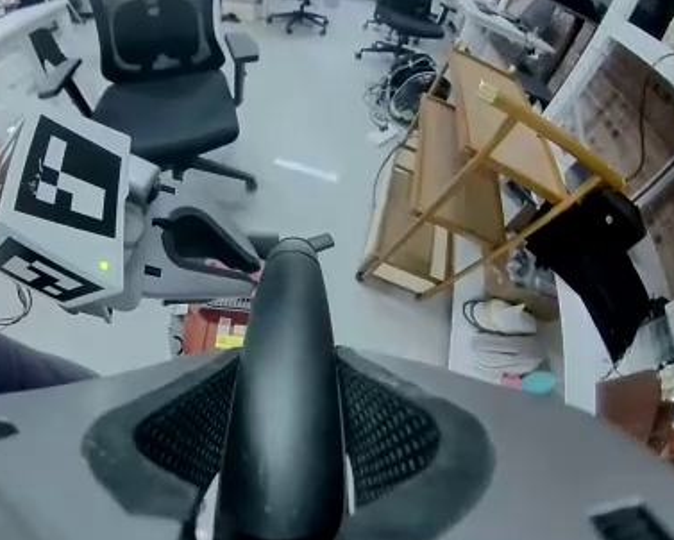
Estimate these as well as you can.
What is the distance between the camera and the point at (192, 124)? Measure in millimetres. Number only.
642
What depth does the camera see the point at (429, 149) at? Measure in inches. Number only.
31.4
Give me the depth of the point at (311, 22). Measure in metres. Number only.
2.153
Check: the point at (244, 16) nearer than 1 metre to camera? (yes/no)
no
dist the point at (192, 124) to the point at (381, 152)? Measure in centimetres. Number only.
103.1
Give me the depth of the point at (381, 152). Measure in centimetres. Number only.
138.9
